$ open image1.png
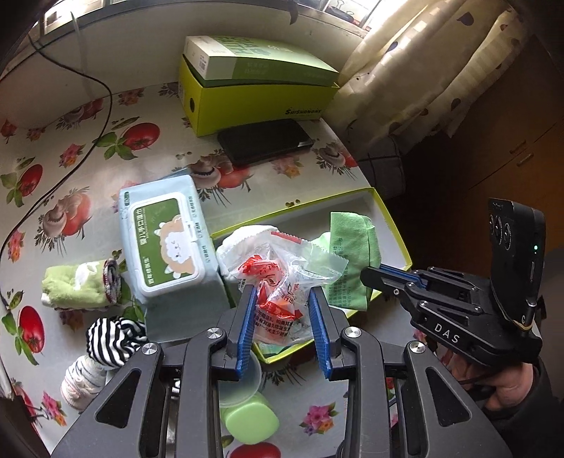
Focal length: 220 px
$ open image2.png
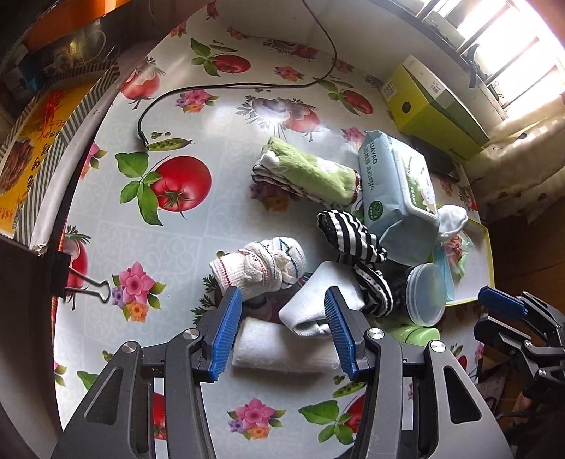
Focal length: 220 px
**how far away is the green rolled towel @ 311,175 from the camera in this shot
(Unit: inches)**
approx. 8.2 in

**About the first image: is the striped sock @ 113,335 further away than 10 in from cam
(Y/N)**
N

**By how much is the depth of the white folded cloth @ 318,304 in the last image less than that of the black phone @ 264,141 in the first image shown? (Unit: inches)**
6.8 in

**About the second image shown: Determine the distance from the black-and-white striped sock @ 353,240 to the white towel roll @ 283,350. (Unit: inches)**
approx. 4.4 in

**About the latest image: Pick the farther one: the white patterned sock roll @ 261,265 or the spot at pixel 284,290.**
the spot at pixel 284,290

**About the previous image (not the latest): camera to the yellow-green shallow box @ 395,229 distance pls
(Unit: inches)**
approx. 13.2 in

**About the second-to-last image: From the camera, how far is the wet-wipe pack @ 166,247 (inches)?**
approx. 6.9 in

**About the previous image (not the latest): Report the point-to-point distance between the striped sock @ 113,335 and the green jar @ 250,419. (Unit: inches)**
approx. 6.0 in

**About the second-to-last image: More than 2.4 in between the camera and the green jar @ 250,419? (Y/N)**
Y

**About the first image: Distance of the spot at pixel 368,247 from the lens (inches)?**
approx. 7.1 in

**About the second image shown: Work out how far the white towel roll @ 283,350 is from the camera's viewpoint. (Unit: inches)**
approx. 6.8 in

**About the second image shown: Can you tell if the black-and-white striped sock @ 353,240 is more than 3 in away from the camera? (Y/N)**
Y

